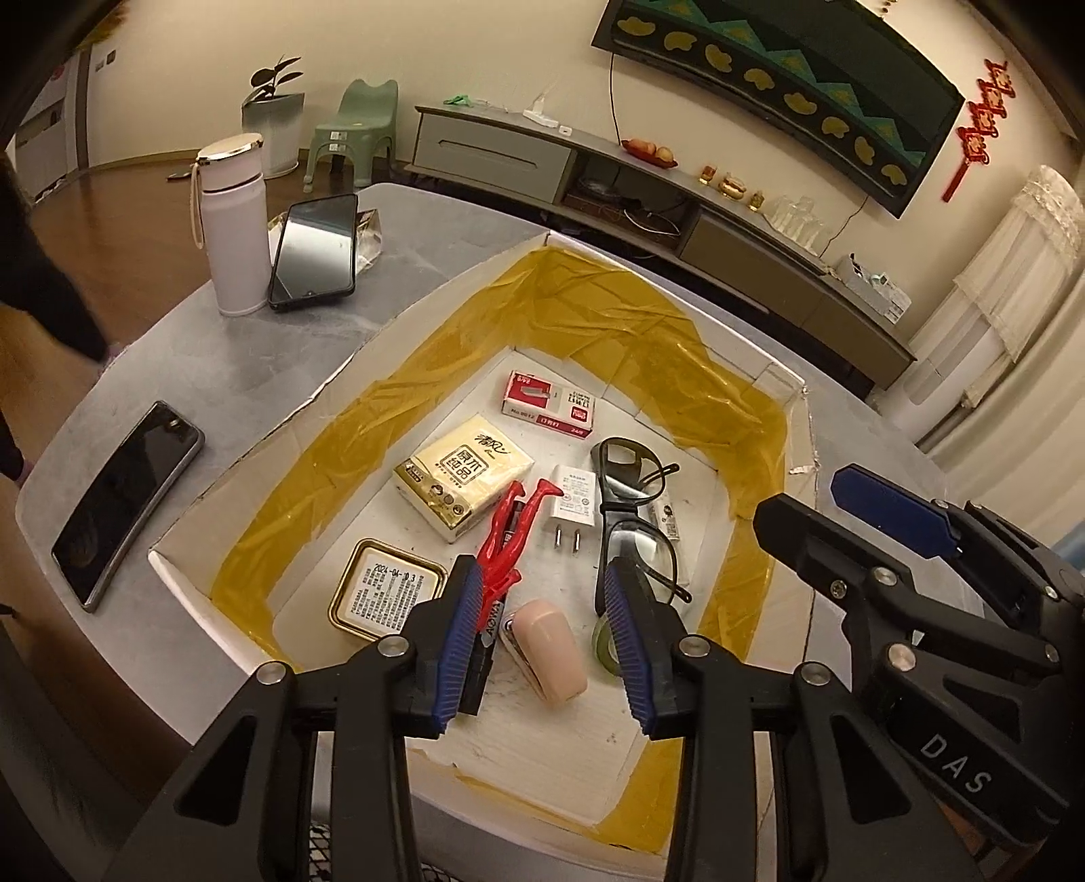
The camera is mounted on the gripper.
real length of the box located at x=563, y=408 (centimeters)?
7.0cm
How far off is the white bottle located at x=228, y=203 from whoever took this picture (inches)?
8.4in
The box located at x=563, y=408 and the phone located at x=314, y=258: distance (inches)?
11.3in
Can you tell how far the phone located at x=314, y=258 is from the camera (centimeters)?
32.9cm
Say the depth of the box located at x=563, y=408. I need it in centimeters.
31.3cm
